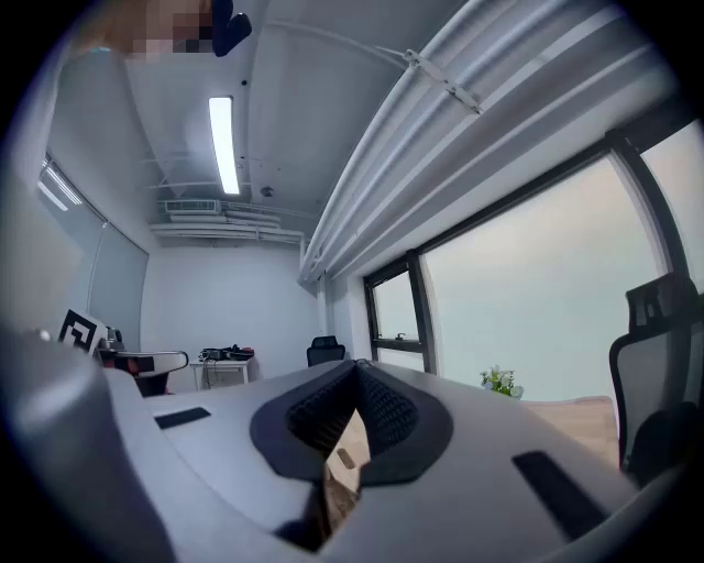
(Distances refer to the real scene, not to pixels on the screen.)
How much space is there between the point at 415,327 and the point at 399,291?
405 mm

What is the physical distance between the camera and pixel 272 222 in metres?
2.533

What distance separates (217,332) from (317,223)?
2.584 metres

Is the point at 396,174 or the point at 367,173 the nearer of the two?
the point at 396,174

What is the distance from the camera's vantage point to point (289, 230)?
2679 mm

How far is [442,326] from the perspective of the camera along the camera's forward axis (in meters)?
1.272

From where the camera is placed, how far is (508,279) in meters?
0.822

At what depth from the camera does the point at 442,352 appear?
1.251 m

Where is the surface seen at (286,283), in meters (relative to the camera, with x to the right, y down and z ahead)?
(-1.252, 0.059, 2.833)

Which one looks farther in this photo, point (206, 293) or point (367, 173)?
point (206, 293)

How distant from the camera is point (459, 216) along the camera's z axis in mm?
975

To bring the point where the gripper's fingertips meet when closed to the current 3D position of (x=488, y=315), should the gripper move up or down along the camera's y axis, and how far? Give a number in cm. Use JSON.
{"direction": "down", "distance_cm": 18.4}

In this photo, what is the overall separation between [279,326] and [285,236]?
1.530 metres

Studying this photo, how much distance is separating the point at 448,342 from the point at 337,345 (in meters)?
1.407

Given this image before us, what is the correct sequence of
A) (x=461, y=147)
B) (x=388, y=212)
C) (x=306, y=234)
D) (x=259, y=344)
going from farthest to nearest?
(x=306, y=234), (x=259, y=344), (x=388, y=212), (x=461, y=147)

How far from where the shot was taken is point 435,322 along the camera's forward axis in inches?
52.63

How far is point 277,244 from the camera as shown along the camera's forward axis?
292.6 cm

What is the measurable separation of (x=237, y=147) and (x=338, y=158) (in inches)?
51.37

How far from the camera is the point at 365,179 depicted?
1.017m

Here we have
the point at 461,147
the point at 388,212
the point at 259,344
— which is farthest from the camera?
the point at 259,344

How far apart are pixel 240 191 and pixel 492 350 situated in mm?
2976

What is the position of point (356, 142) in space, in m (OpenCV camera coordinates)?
(0.002, -1.697, 1.711)

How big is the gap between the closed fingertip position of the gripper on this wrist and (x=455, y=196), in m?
1.047

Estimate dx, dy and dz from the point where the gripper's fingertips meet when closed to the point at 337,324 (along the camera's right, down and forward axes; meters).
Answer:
(-0.298, 0.650, 2.421)

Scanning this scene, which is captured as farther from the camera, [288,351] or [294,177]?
[288,351]

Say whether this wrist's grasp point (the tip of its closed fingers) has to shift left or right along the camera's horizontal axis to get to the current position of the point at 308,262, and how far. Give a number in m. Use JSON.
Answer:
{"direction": "left", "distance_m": 0.620}

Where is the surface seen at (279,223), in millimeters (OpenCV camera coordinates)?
(-1350, -987, 2693)
